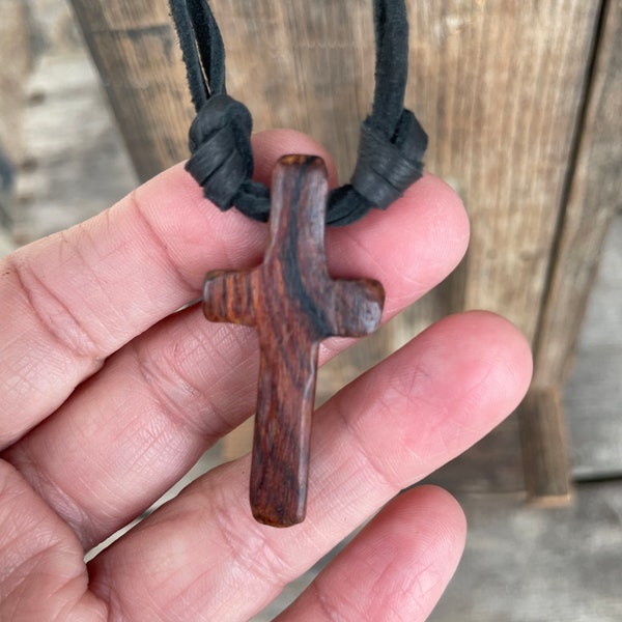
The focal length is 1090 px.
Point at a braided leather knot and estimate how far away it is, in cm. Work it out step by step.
Position in the image: (221, 149)
Endpoints: (220, 207), (222, 94)
Size in pixels = √((222 - 220)² + (207 - 94)²) = 113 px
Physical size ≈ 1.5 cm
Depth = focal length · physical size / size in pixels = 1090 · 1.5 / 113 = 14.5 cm
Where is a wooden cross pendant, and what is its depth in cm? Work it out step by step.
Position in the image: (290, 330)
Endpoints: (278, 526), (303, 156)
Size in pixels = √((303 - 278)² + (526 - 156)²) = 371 px
Physical size ≈ 5.0 cm
Depth = focal length · physical size / size in pixels = 1090 · 5.0 / 371 = 14.7 cm
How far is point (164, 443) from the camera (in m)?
0.173
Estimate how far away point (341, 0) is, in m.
0.156
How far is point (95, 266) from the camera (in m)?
0.163
